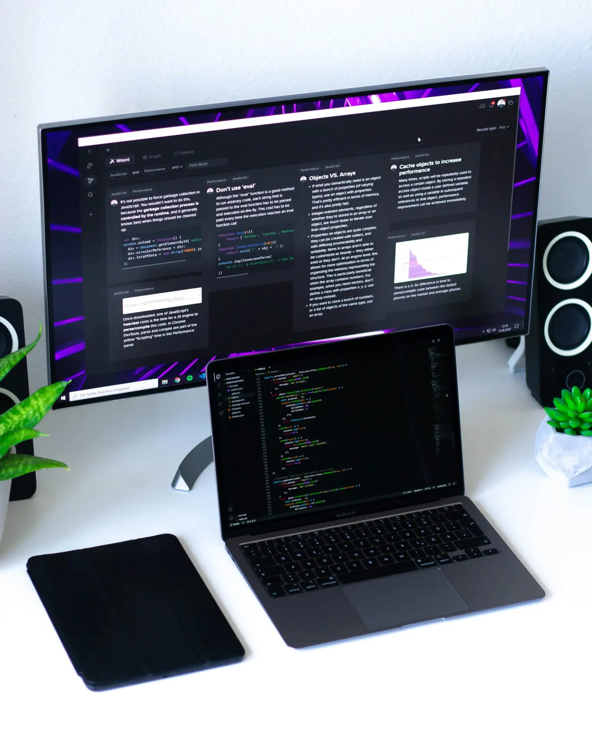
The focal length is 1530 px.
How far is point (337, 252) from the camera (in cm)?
165.9
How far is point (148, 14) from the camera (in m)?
1.65
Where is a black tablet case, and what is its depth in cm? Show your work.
Location: (133, 611)
Opposite edges: (31, 579), (243, 648)
Span in the image = sqrt((243 - 31)^2 + (648 - 579)^2) = 223 px
Actual span ≈ 21.6 cm
Distance from the camera = focal length * actual span / span in the image = 1530 * 21.6 / 223 = 148.2 cm
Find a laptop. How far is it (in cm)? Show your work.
Location: (354, 488)
Opposite edges: (271, 354), (434, 618)
Span in the image = sqrt((434 - 271)^2 + (618 - 354)^2) = 310 px
Actual span ≈ 32.3 cm
Distance from the camera = focal length * actual span / span in the image = 1530 * 32.3 / 310 = 159.4 cm
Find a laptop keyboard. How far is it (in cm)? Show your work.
Location: (367, 550)
Opposite edges: (254, 568), (482, 533)
Span in the image = sqrt((482 - 254)^2 + (568 - 533)^2) = 231 px
Actual span ≈ 23.8 cm
Distance from the camera = focal length * actual span / span in the image = 1530 * 23.8 / 231 = 157.6 cm
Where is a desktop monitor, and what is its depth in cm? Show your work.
Location: (287, 228)
Opposite edges: (46, 276), (539, 176)
Span in the image = sqrt((539 - 46)^2 + (276 - 176)^2) = 503 px
Actual span ≈ 53.4 cm
Distance from the camera = focal length * actual span / span in the image = 1530 * 53.4 / 503 = 162.4 cm
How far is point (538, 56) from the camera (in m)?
1.83
